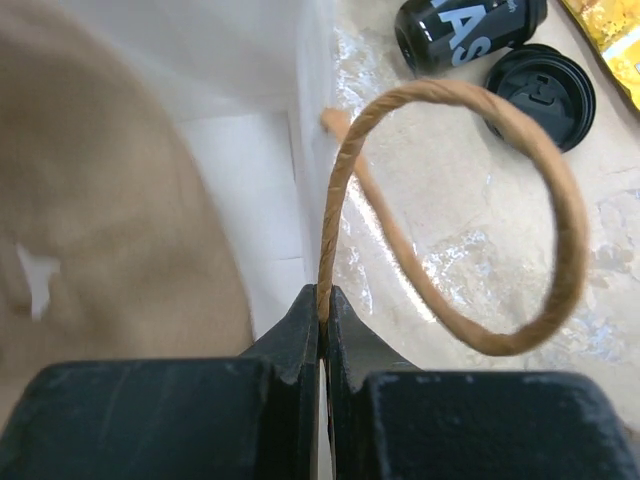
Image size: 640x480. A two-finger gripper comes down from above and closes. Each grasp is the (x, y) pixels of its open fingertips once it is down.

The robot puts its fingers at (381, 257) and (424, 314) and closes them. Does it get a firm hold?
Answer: No

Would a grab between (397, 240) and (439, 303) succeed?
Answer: Yes

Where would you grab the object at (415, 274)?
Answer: [[395, 296], [438, 262]]

